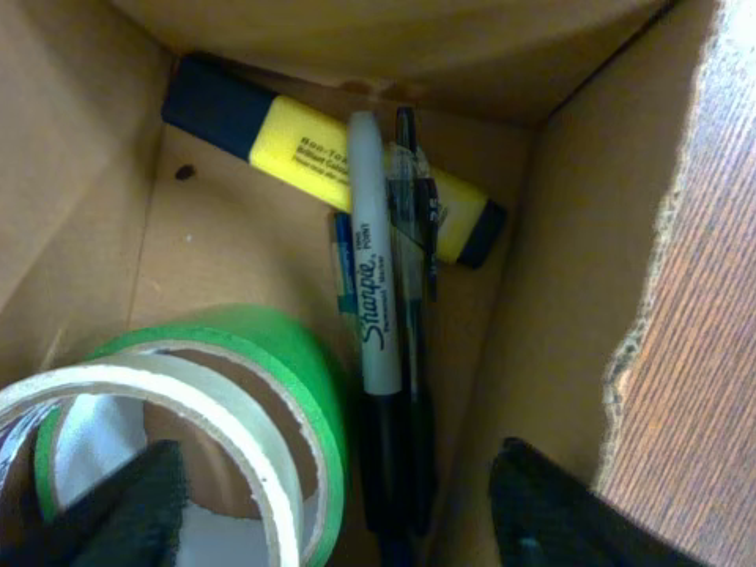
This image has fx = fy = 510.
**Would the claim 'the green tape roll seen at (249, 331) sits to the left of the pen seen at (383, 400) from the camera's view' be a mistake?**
no

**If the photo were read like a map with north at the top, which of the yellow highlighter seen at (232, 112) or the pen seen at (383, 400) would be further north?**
the yellow highlighter

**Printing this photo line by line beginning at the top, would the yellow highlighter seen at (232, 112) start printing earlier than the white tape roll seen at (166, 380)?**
yes

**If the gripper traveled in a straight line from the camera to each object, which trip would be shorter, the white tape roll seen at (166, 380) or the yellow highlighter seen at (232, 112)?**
the white tape roll

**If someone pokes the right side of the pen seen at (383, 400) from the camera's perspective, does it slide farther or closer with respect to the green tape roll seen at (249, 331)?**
closer

